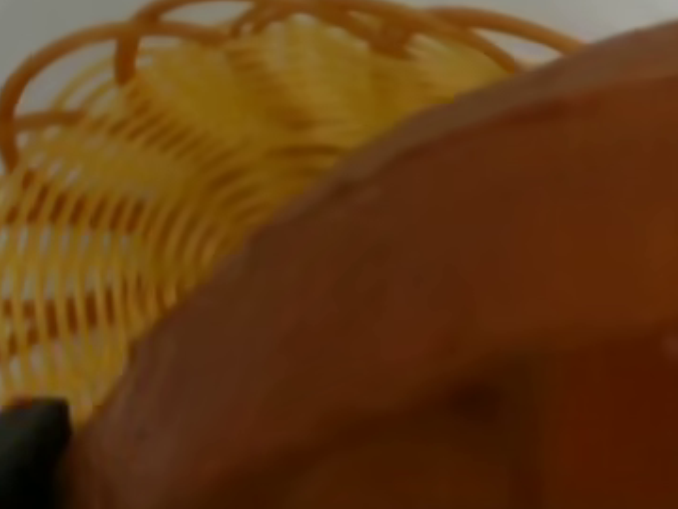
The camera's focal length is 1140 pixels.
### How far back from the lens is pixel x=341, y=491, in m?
0.082 m

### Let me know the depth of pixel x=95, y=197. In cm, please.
22.0 cm

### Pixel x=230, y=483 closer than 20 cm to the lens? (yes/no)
yes

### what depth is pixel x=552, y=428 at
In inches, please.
3.1 in

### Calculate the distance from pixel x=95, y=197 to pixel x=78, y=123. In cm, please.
1.6 cm

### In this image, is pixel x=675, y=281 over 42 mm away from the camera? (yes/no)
yes

